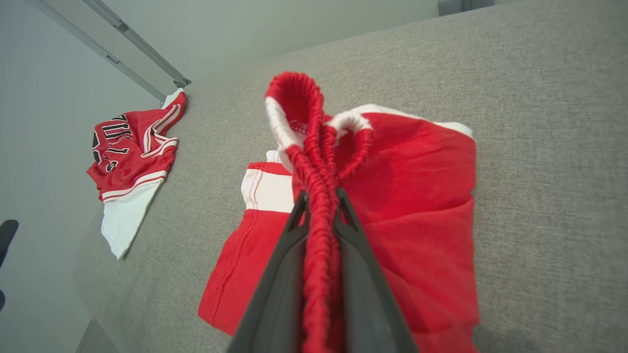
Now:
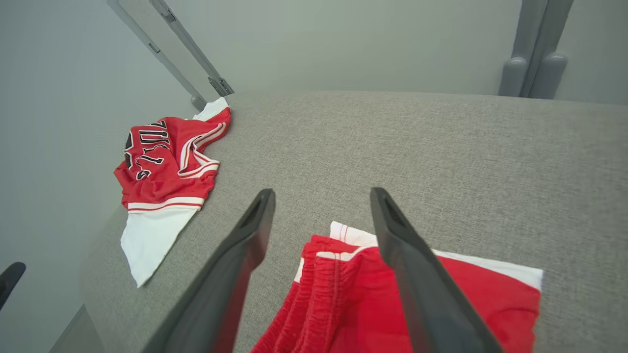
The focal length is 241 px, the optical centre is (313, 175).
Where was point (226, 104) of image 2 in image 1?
[182, 90]
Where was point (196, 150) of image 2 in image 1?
[157, 134]
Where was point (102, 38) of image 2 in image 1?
[60, 58]
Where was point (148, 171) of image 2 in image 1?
[115, 162]
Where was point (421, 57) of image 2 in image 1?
[361, 13]
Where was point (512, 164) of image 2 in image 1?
[417, 64]
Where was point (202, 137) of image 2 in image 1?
[161, 121]
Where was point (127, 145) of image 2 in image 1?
[94, 144]
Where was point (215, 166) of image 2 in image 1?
[173, 142]
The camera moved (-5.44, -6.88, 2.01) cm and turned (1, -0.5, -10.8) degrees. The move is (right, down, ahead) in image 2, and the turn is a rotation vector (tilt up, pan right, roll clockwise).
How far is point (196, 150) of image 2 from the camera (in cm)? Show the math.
Match in image 1: (157, 134)
Lens distortion: small
Corrected for the turn = (157, 134) rotated by (-1, 0.5, 10.8) degrees = (170, 110)
Parallax in y = 110 - 150 = -40 px
Pixels from centre = 110 - 175 = -65 px
Depth = (focal length · move down - pixels from centre · move ahead) / parallax = (241 · (-6.88) - (-65) · 2.01) / (-40) = (-1658.08 - (-130.65)) / (-40) = -1527.43 / (-40) = 38.2 cm
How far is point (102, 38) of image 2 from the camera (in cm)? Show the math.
Match in image 1: (60, 58)
Lens distortion: too large to triangulate
Estimated depth ≈ 58.9 cm
